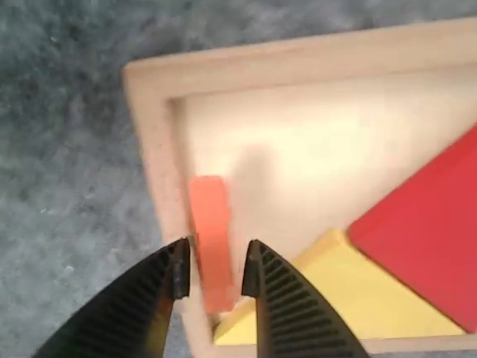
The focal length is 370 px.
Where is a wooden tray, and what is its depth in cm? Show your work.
Position in the image: (312, 125)
Edge pixels: (147, 176), (458, 135)
Size in the image = √((458 - 147)² + (176 - 135)²) = 314 px
Physical size ≈ 9.5 cm
Distance = focal length · physical size / size in the image = 370 · 9.5 / 314 = 11.2 cm
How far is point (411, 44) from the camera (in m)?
0.101
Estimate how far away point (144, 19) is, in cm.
10.2
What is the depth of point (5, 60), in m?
0.110
